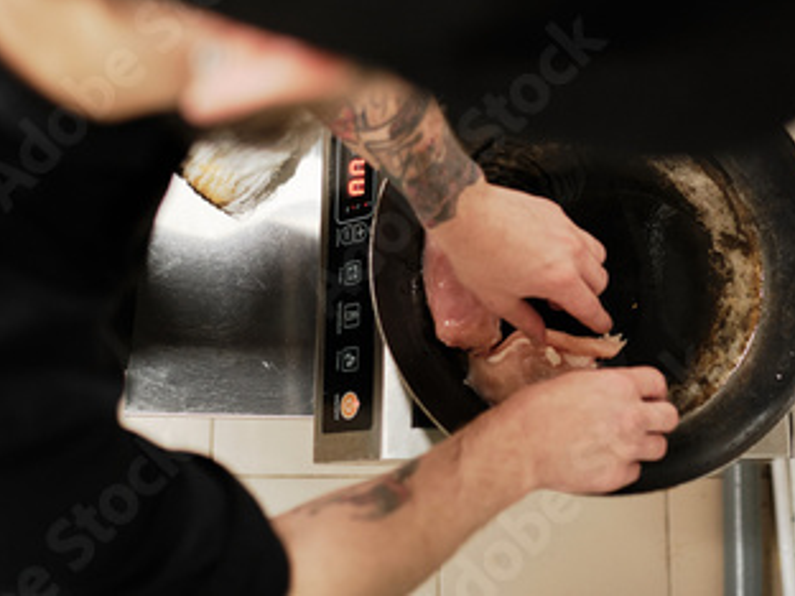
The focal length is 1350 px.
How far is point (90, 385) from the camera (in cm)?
67.7
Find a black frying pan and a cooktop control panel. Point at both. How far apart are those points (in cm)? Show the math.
Black frying pan: pixel (645, 286), depth ≈ 93.7 cm
Cooktop control panel: pixel (347, 296), depth ≈ 95.1 cm
Difference in the image plane ≈ 20.9 cm
Depth difference = 95.1 - 93.7 = 1.4 cm
Total distance = √(difference in the image plane² + depth difference²) = √(20.9² + 1.4²) = 20.9 cm
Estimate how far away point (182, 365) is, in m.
0.990
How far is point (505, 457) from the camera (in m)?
0.808
